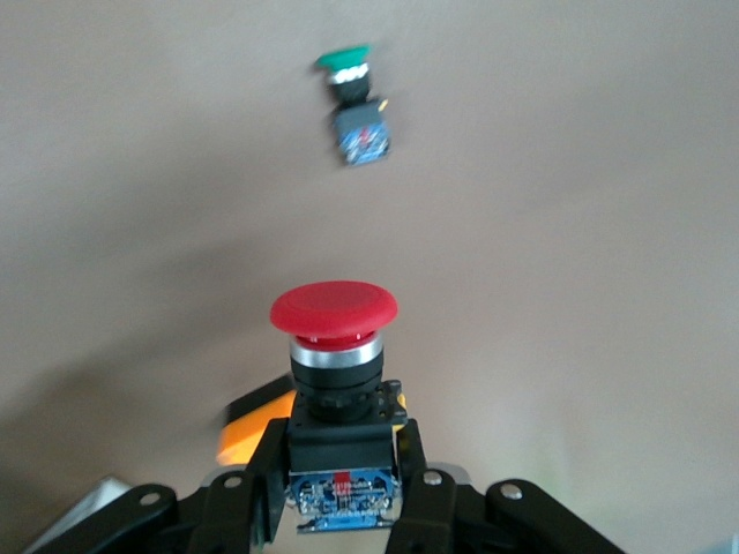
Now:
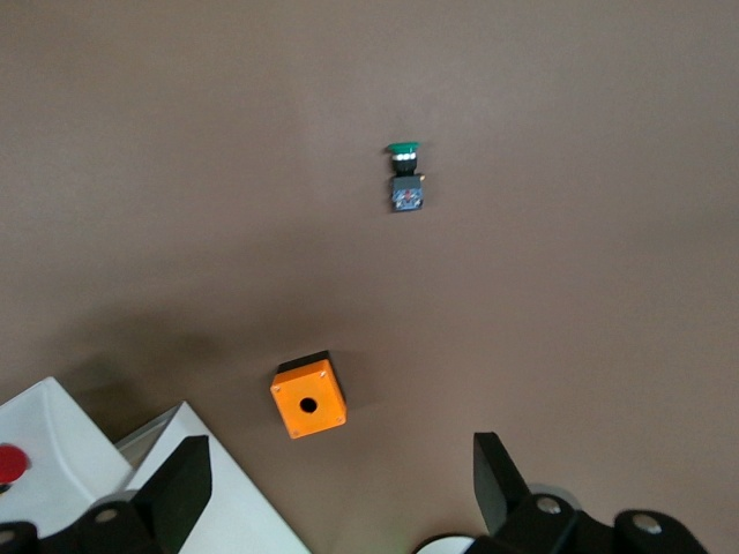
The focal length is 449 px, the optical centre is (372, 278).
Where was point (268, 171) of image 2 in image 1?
[128, 134]
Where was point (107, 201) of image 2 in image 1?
out of view
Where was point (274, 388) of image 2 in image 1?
[224, 454]
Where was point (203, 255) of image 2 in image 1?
[65, 286]
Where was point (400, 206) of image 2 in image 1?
[355, 156]
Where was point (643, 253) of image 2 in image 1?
[698, 161]
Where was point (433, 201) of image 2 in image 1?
[404, 138]
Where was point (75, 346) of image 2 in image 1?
out of view
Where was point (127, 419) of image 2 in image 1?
[31, 519]
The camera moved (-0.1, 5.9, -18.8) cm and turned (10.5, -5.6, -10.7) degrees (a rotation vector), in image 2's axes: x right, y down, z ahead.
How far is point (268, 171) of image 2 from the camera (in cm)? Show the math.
Match in image 1: (128, 134)
Lens distortion: small
Corrected for the turn = (128, 134) rotated by (-10.5, 5.6, 10.7) degrees = (212, 190)
Disparity in x = 212 - 268 = -56 px
Pixels from centre = 212 - 372 = -160 px
Depth = (focal length * move right - pixels from centre * move ahead) / disparity = (449 * (-0.1) - (-160) * (-18.8)) / (-56) = (-44.9 - 3008) / (-56) = -3052.9 / (-56) = 54.5 cm
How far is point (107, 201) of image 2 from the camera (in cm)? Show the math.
Match in image 1: out of view, so can't triangulate
Estimated depth ≈ 54.1 cm
